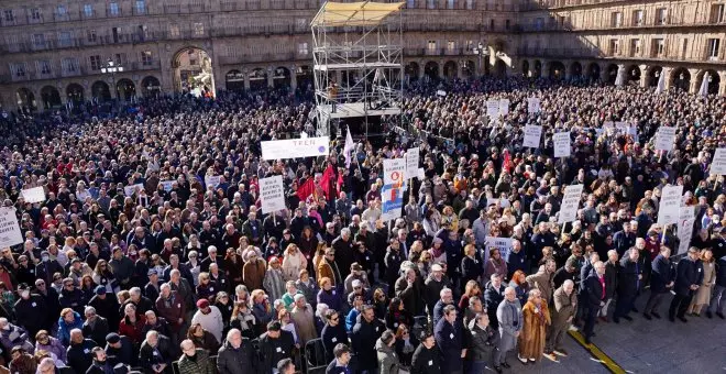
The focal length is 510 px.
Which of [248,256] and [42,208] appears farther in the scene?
[42,208]

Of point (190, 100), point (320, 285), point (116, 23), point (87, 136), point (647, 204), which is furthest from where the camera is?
point (116, 23)

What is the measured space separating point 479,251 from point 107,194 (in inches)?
375

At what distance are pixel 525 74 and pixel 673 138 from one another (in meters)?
44.1

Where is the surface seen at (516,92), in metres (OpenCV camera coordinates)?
(10.16, -6.23, 33.59)

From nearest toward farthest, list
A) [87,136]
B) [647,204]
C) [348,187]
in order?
[647,204], [348,187], [87,136]

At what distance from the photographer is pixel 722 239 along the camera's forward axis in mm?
9352

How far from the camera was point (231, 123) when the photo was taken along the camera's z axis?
2231cm

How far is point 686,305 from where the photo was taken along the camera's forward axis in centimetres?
891

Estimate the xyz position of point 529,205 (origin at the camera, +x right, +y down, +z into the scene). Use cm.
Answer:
(401, 44, 1220)

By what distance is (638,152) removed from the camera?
16.3 m

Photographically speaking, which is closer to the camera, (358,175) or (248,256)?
(248,256)

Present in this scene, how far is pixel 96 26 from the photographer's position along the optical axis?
45.2 m

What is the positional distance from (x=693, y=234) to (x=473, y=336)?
7042mm

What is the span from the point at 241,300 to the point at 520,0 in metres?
56.3

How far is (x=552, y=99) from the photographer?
27.4 meters

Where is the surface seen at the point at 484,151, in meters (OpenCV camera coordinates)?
(4.14, -1.22, 17.30)

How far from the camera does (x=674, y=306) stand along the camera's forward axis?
8.88 m

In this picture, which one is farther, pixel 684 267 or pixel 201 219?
pixel 201 219

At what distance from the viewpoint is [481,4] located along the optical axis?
54531mm

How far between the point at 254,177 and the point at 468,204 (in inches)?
255

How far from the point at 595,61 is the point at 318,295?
47.1 meters

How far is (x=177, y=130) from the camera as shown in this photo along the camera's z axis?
2102cm
